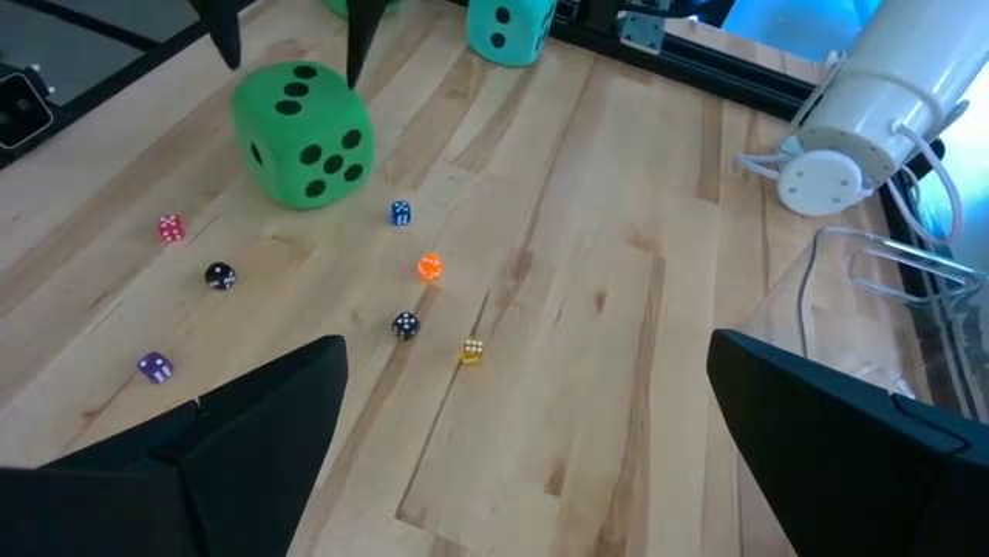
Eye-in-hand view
What is the lateral distance, with direction, from the gripper tips to the fist-sized green die located at column 300, row 113 (inches)?
left 5.5 inches

Please tell me the depth of the orange die located at column 430, row 263 as seen from the camera. Use inches.
~14.6 inches

Approach-axis distance from fingertips to the tiny dice located at column 170, row 223, please. Use inches.
~9.5 inches

How much reach is still needed along the approach axis to get level with the fist-sized green die located at column 300, row 113 (inches)?
~10.2 inches

From the wrist camera's point of view, how high or low is the fist-sized green die located at column 300, row 113 relative to the gripper's aim (inches)?
up 1.5 inches

How far should the hand move laterally to line up with the tiny dice located at column 170, row 223 (inches)?
left 9.2 inches

How much do the fingers need to go left or right to get in line with the orange die located at column 430, row 263 (inches)?
left 2.2 inches

